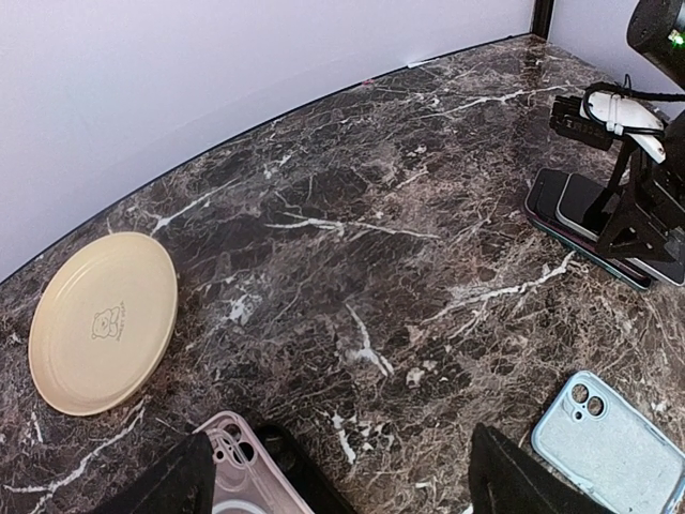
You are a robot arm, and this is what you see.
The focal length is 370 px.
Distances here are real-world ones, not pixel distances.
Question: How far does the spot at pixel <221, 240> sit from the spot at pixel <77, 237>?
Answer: 9.0 inches

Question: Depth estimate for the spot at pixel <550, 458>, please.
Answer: 8.1 inches

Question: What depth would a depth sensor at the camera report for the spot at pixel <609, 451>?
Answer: 7.8 inches

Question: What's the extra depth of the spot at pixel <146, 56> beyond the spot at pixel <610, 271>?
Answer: 2.7 inches

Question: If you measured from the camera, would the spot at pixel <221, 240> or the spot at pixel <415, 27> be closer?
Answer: the spot at pixel <221, 240>

